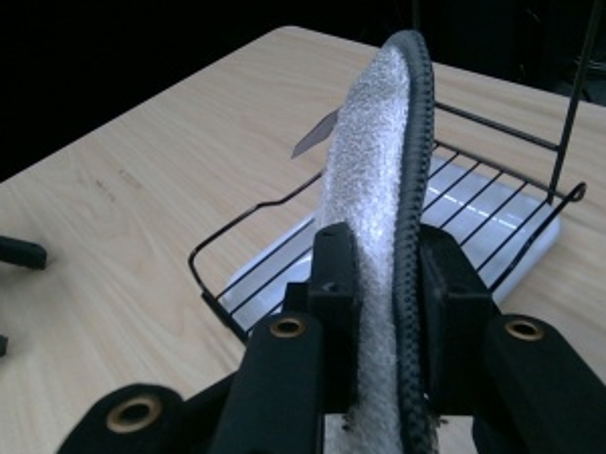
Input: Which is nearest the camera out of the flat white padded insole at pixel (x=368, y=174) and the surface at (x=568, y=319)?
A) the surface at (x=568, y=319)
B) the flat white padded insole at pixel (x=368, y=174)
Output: B
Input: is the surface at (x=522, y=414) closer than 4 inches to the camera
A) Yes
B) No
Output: A
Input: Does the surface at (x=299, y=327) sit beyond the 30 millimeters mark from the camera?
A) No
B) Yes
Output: B
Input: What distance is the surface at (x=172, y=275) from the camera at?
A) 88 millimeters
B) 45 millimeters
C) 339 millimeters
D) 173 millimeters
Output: C
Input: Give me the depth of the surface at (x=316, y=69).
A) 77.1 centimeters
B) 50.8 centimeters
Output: B
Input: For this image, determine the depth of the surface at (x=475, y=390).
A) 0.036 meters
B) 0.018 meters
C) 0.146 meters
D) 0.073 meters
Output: D
